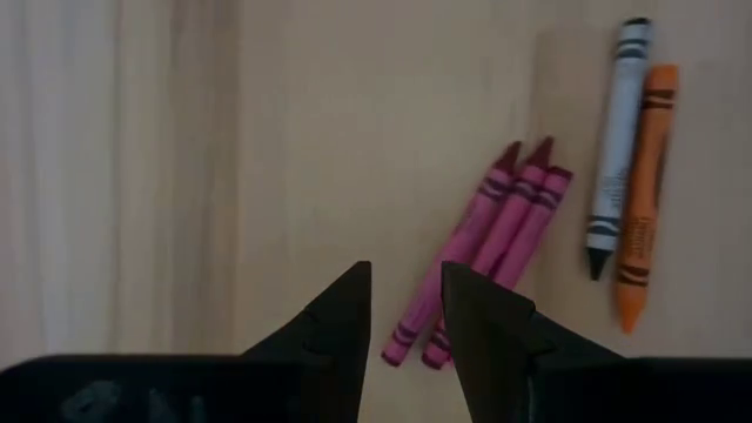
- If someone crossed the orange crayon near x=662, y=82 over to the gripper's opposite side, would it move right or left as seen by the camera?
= left
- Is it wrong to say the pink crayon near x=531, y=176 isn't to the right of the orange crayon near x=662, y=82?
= no
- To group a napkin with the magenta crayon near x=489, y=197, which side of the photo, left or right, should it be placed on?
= right
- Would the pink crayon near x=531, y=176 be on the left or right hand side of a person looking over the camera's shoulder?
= right
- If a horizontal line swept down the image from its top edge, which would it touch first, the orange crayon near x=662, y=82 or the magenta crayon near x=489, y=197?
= the orange crayon
